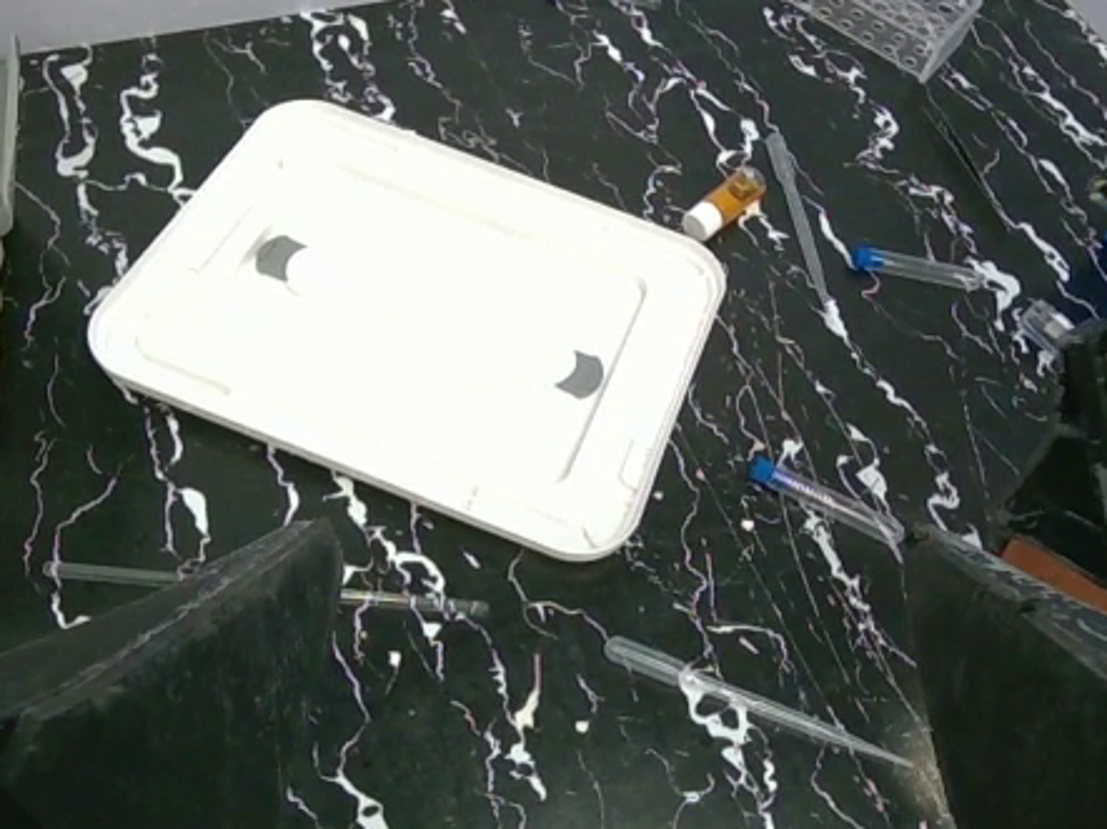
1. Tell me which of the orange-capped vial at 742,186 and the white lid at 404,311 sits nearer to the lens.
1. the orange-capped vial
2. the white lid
2
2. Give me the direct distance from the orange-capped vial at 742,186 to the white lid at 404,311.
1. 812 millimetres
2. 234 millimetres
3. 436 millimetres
2
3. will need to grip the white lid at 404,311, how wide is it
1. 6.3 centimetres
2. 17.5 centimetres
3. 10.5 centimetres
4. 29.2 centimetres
4
